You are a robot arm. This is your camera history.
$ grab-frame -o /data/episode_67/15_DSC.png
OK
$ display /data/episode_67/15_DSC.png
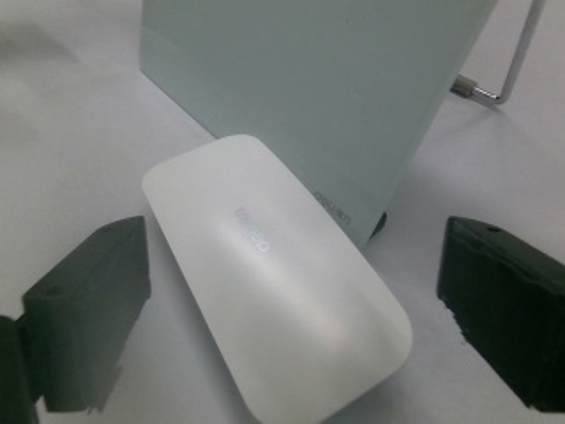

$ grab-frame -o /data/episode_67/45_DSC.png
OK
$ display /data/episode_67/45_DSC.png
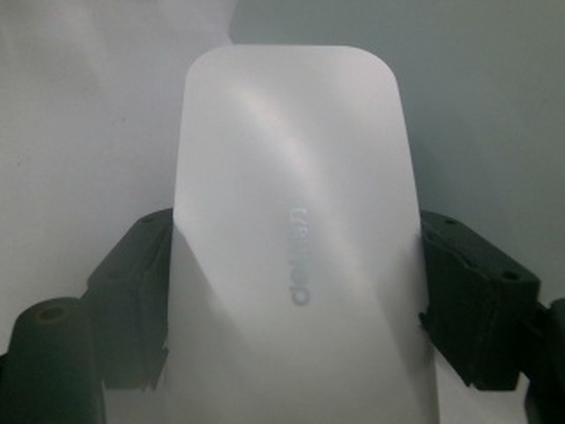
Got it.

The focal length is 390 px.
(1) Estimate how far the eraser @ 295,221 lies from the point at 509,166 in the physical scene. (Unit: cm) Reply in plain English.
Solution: Approximately 7.6 cm.
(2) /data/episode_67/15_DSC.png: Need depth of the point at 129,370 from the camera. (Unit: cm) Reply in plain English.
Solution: Looks like 14.4 cm.
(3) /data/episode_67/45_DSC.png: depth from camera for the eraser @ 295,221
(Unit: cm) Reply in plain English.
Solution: The camera is 8.6 cm from the eraser @ 295,221.
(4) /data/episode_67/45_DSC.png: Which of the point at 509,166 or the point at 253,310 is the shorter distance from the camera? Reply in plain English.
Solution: Going with the point at 253,310.
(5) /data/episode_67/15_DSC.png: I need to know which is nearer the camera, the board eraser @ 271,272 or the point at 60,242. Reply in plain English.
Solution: The board eraser @ 271,272 is nearer.
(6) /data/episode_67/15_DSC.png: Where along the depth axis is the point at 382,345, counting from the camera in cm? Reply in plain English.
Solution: I'd say 12.4 cm.
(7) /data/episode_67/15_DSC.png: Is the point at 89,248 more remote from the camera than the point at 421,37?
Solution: No.
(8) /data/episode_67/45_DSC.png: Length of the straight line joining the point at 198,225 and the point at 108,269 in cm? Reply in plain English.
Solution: Just about 2.2 cm.
